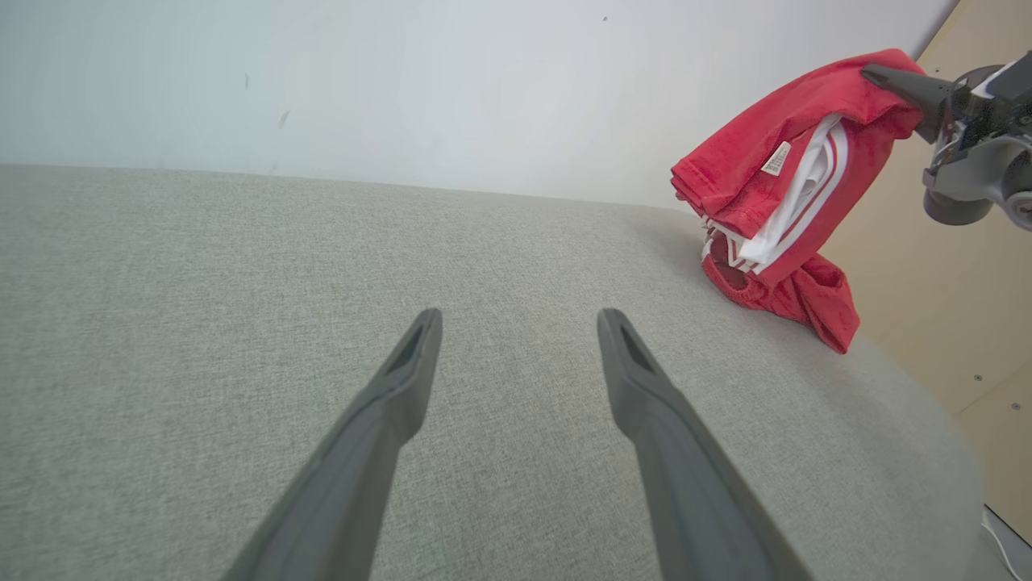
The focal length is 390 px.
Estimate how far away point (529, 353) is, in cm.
23.5
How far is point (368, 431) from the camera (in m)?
0.066
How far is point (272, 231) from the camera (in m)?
0.248
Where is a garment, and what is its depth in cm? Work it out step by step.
Location: (771, 180)
Edge pixels: (747, 306), (819, 68)
Size in the image = sqrt((819 - 747)**2 + (306 - 68)**2) = 249 px
True size ~ 20.8 cm
Distance = focal length * true size / size in the image = 390 * 20.8 / 249 = 32.6 cm
